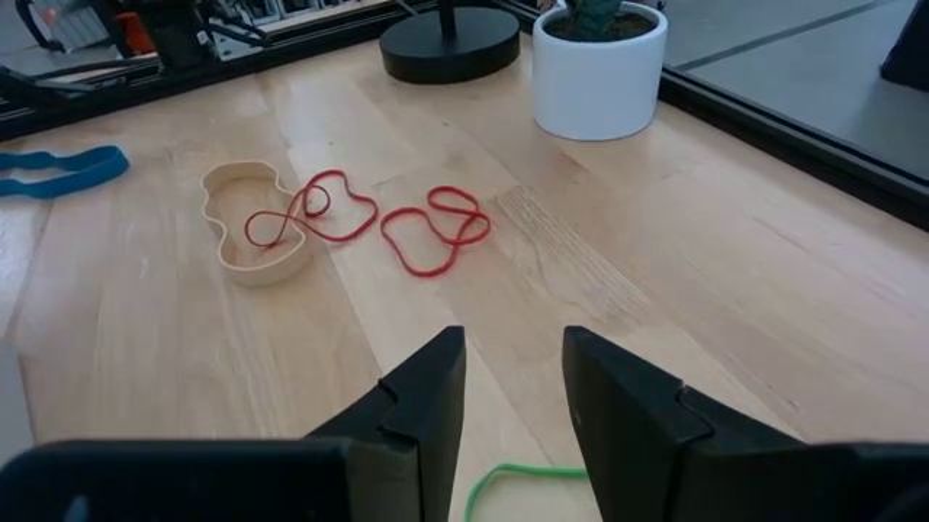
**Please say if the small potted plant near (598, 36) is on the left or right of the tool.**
With respect to the fingers, the small potted plant near (598, 36) is located on the right.

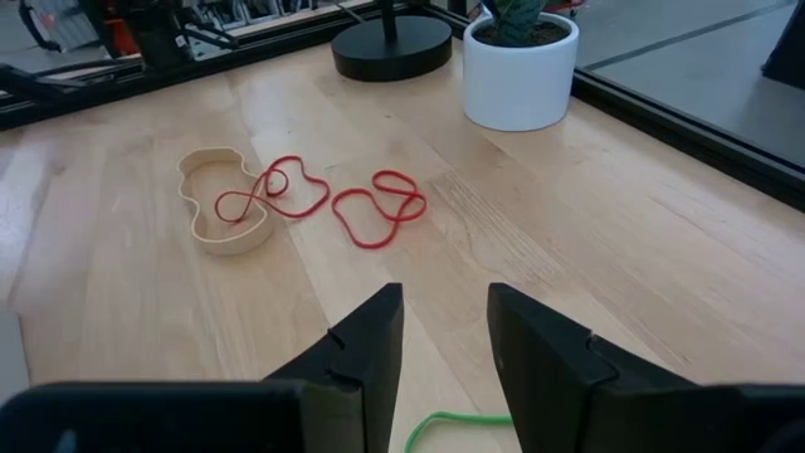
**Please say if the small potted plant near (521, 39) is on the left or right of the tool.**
With respect to the fingers, the small potted plant near (521, 39) is located on the right.

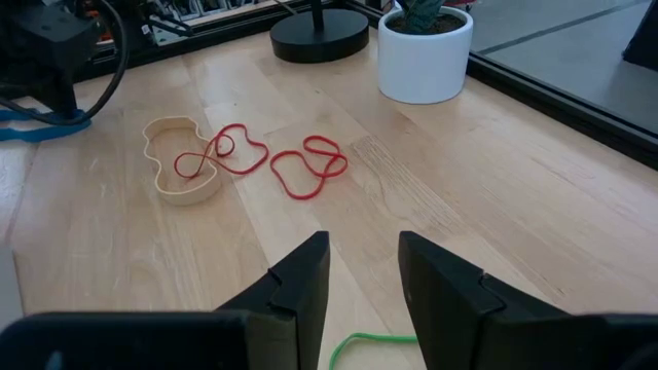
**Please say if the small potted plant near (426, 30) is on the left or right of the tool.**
With respect to the fingers, the small potted plant near (426, 30) is located on the right.

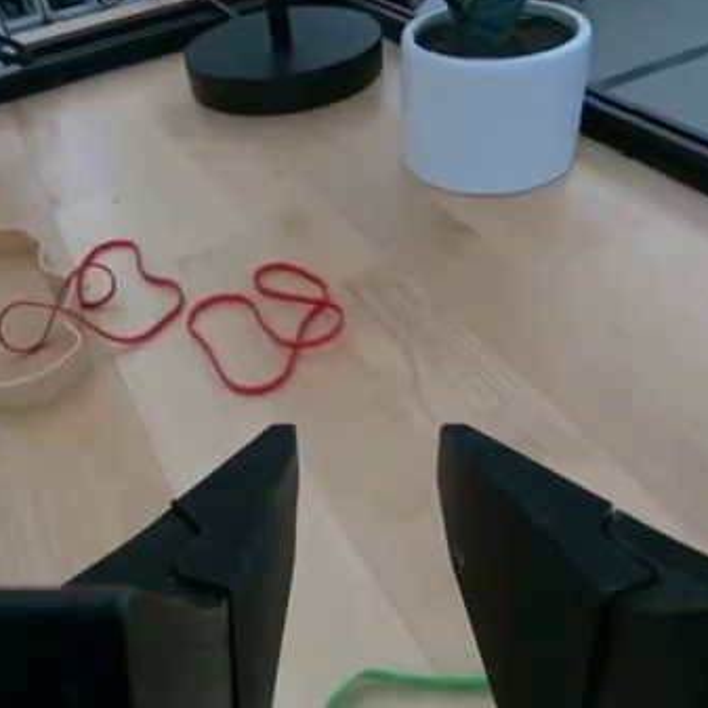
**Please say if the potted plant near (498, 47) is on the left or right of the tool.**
With respect to the fingers, the potted plant near (498, 47) is located on the right.

